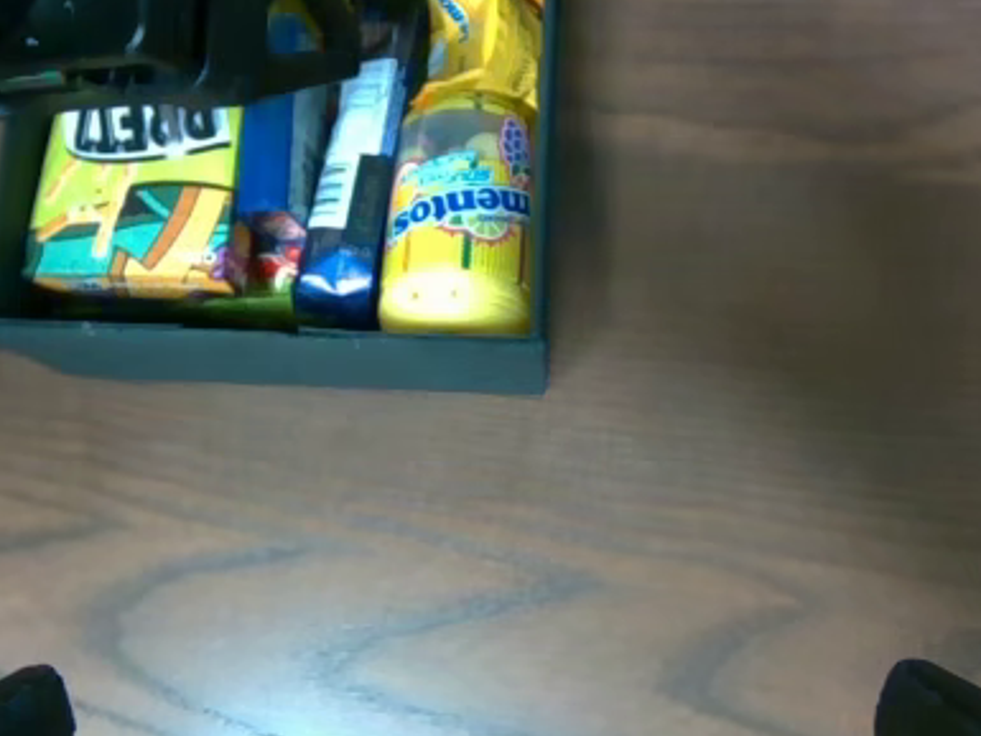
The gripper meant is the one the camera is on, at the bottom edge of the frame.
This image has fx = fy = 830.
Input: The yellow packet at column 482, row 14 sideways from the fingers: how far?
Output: For the yellow packet at column 482, row 14: 0.6 cm right.
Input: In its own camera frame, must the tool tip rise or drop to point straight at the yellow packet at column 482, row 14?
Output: Move up in the image.
